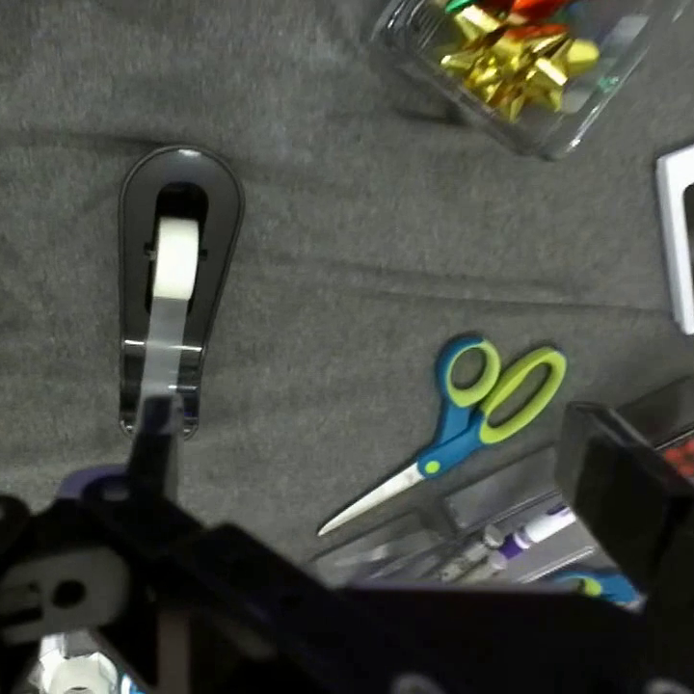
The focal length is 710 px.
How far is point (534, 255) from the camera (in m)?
0.459
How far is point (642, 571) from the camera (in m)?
0.128
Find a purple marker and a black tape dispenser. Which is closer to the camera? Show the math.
Purple marker: pixel (540, 527), depth ≈ 49.1 cm
Black tape dispenser: pixel (183, 167), depth ≈ 34.9 cm
Compare the depths: 34.9 < 49.1
Closer: black tape dispenser
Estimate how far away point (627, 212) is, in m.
0.456
